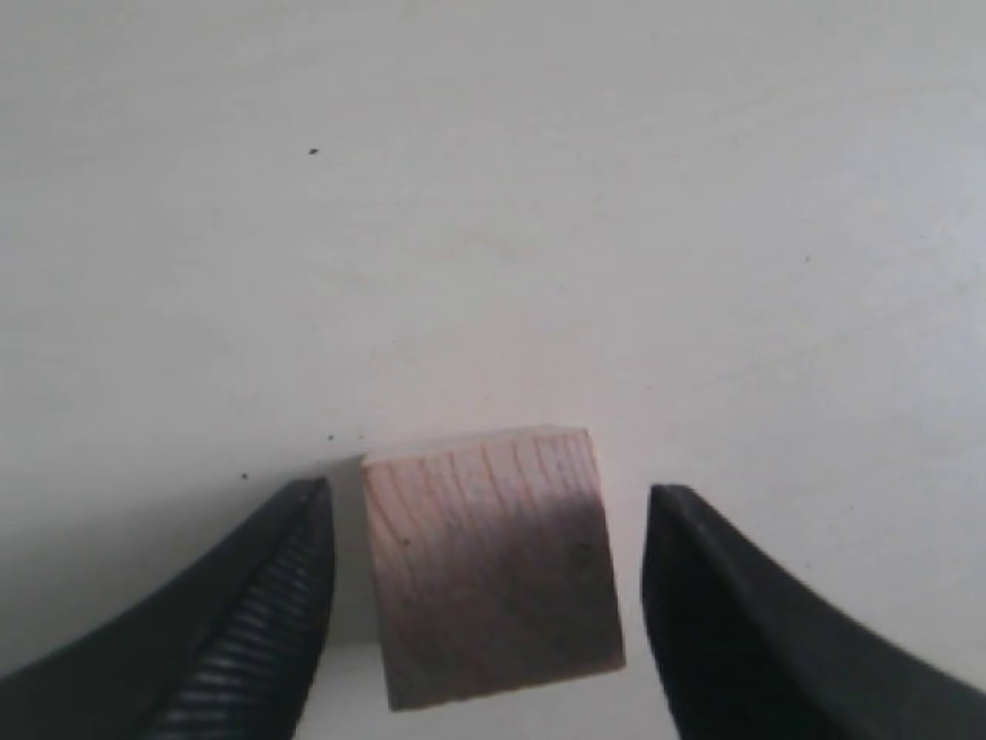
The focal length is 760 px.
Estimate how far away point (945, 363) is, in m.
0.182
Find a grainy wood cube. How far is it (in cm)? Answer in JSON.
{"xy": [490, 540], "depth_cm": 10.8}
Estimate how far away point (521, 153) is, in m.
0.173
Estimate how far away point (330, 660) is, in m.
0.156
